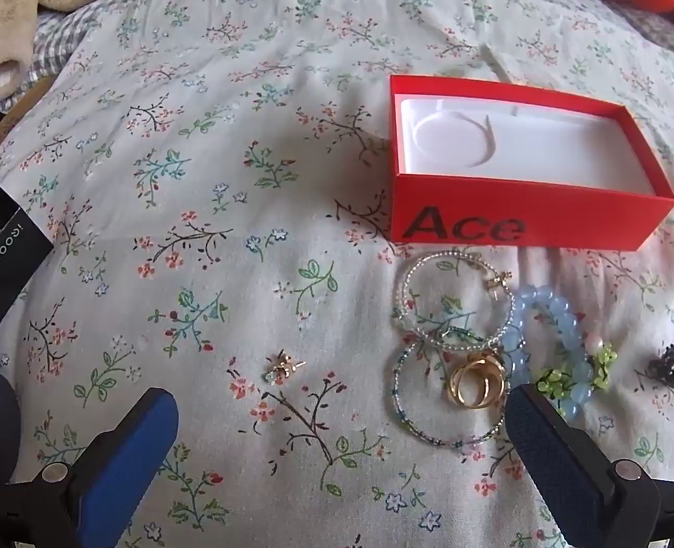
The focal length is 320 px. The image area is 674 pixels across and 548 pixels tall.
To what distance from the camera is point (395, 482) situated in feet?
0.490

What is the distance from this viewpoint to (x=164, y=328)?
188 mm

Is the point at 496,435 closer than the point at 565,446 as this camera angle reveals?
No

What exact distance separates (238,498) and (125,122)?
1.000ft

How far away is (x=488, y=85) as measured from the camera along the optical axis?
0.699ft

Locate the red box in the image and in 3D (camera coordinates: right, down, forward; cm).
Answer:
(524, 226), at (10.7, -2.7, 19.8)

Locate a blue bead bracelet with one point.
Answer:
[550,332]

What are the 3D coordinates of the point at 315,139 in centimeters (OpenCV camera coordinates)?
(-1.5, -9.5, 25.9)

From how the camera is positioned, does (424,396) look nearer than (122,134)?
Yes

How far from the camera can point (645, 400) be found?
0.152m

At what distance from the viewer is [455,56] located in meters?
0.354

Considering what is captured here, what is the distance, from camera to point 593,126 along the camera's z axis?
0.208m

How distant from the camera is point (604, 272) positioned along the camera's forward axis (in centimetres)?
19.8

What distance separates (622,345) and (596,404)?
0.134 feet

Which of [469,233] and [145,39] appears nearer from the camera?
[469,233]

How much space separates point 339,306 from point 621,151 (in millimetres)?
217

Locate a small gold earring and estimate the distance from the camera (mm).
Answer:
(285, 368), 182 mm

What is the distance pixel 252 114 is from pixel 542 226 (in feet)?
0.733

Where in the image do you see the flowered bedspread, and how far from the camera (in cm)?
(237, 181), 24.1 cm

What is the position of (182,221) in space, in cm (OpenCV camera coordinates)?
(-9.7, -3.2, 22.3)

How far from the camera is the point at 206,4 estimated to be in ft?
1.267
